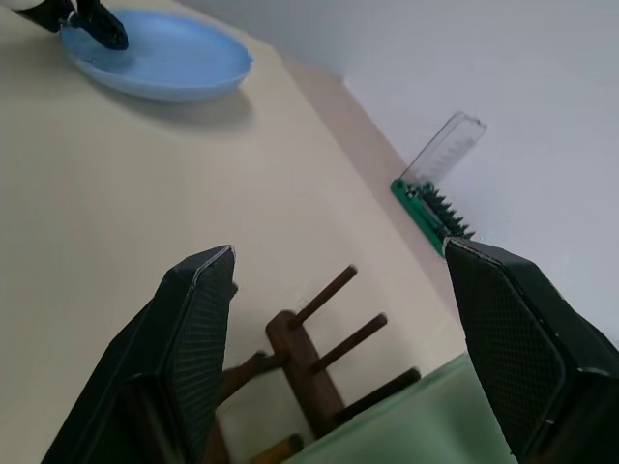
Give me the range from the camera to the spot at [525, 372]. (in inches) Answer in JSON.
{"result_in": 2.6}
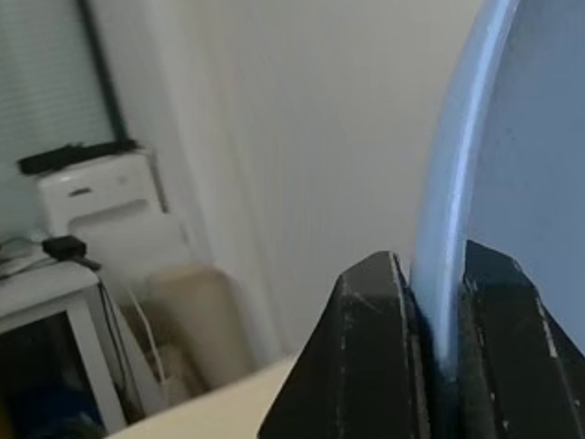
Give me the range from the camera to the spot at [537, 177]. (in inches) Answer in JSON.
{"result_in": 4.7}
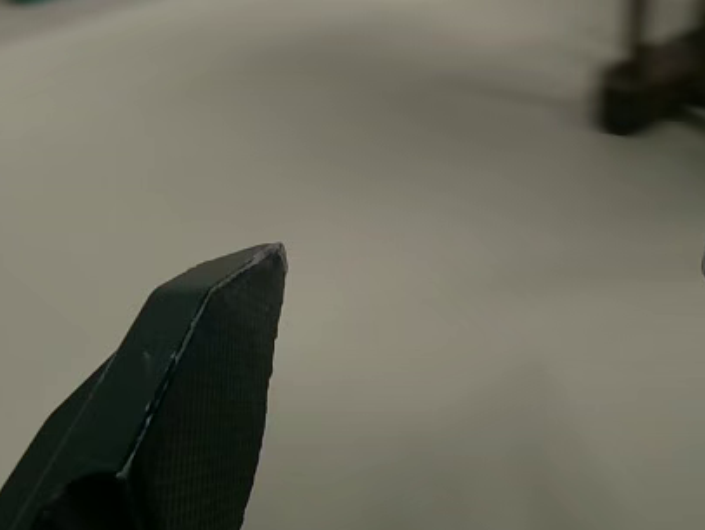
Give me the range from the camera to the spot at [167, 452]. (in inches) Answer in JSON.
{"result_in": 2.6}
